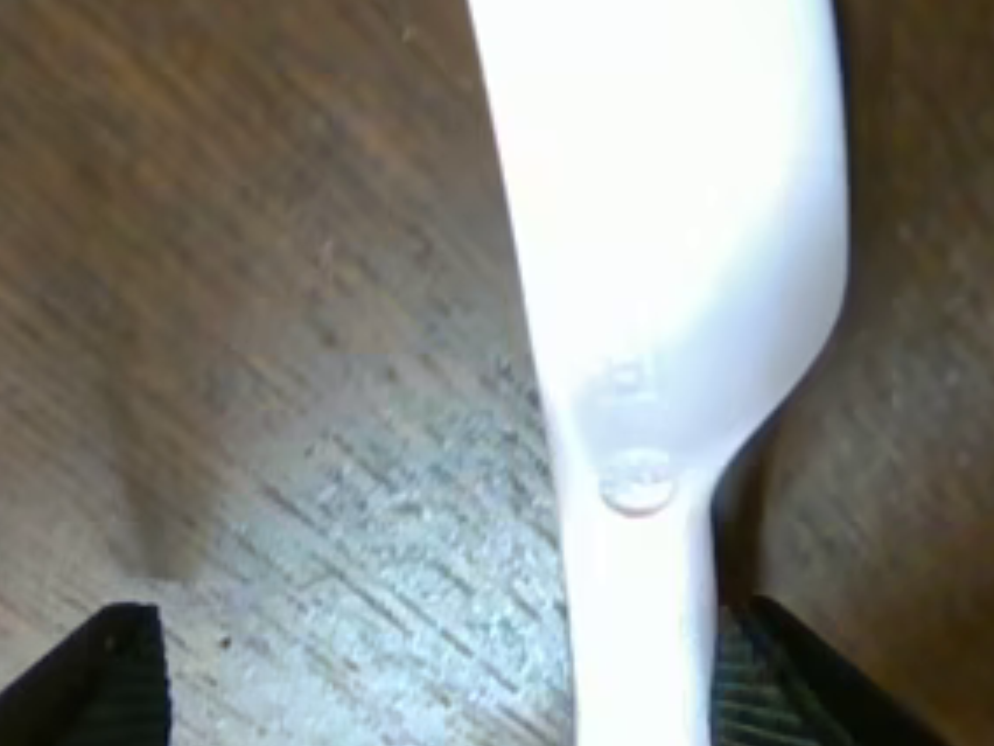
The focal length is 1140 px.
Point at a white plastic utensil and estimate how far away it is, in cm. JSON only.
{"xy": [638, 152], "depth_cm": 7.6}
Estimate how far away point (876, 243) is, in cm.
8.1
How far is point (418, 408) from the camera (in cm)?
9.0
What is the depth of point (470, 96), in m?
0.08
